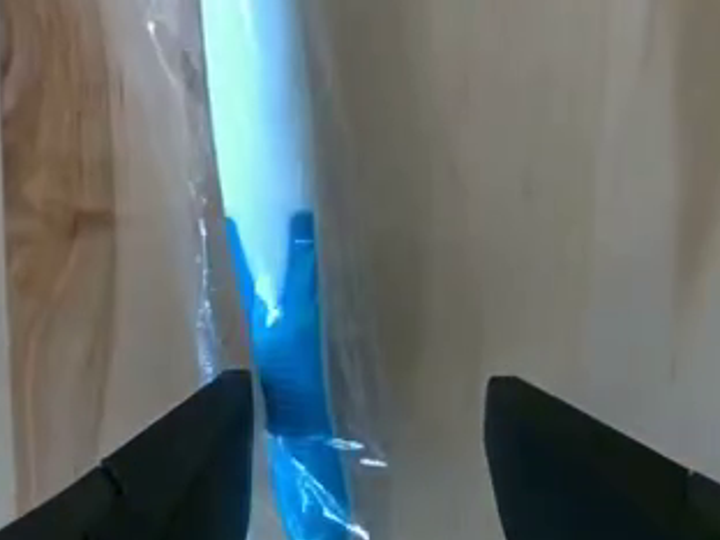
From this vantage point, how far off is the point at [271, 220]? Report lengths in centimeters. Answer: about 10.3cm
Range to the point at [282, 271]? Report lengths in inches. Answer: about 4.1in
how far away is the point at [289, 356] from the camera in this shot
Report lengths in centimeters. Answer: about 10.6cm
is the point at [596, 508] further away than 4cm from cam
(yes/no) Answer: yes
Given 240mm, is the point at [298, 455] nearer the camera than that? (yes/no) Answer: yes
